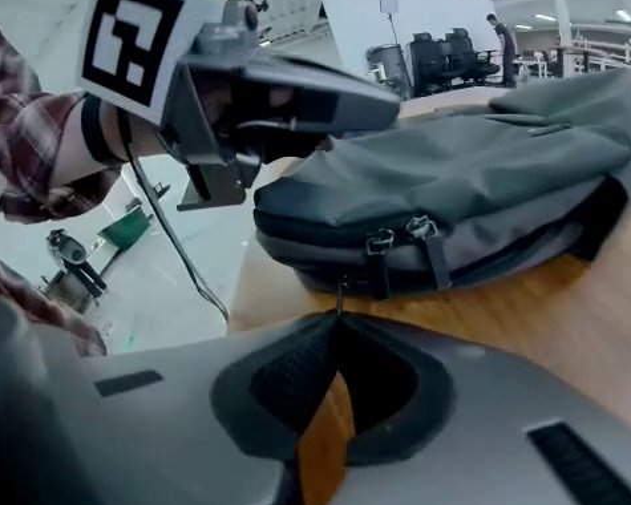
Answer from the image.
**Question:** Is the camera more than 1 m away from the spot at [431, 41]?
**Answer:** Yep.

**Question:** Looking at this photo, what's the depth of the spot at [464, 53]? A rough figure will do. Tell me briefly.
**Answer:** Close to 1.6 m.

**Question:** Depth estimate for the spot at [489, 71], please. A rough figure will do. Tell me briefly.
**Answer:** Close to 1.6 m.

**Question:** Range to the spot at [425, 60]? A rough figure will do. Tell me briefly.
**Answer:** Approximately 1.9 m.

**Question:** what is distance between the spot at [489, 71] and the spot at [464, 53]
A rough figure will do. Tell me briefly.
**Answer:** Around 0.5 m, point to point.

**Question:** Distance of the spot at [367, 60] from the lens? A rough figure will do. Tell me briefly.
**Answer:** Estimated at 2.2 m.

